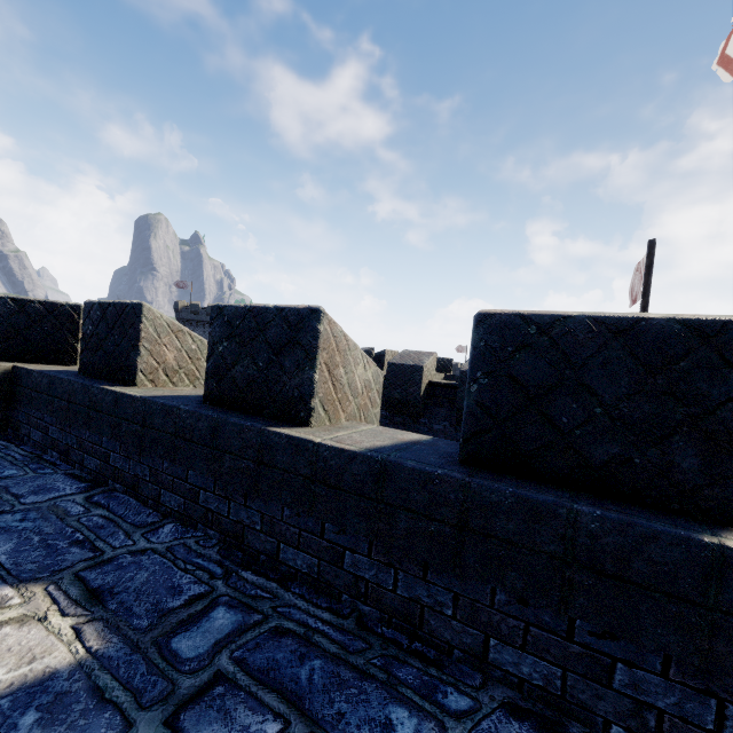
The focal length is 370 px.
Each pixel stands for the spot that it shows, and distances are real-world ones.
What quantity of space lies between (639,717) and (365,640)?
1322mm

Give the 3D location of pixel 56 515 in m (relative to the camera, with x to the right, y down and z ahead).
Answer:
(-2.69, 1.30, 3.18)

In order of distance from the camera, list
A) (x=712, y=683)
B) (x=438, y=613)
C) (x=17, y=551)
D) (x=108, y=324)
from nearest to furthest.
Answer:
(x=712, y=683), (x=438, y=613), (x=17, y=551), (x=108, y=324)

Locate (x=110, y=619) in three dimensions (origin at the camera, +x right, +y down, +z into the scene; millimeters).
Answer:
(-1471, 1451, 2105)

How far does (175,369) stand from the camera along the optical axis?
4.55 meters

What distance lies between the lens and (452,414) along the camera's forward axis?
12.1m

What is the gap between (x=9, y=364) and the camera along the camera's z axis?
205 inches

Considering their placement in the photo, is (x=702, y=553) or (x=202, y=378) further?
(x=202, y=378)

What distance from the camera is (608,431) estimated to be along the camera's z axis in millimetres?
1948

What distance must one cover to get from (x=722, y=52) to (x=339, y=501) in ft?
18.2

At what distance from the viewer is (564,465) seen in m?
2.05

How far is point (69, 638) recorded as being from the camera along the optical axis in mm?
1947

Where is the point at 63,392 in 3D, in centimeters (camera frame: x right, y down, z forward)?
(-367, 31, 444)

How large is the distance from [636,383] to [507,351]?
25.6 inches

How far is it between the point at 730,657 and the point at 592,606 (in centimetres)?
48

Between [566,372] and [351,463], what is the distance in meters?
1.41

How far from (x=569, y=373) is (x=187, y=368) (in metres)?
4.32

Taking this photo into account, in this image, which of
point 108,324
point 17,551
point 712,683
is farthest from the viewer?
point 108,324

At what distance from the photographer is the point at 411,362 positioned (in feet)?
41.1

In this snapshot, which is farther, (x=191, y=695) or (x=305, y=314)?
(x=305, y=314)

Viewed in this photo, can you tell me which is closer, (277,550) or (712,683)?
(712,683)

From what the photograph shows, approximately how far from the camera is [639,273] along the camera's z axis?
1178cm

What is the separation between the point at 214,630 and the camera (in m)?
2.10
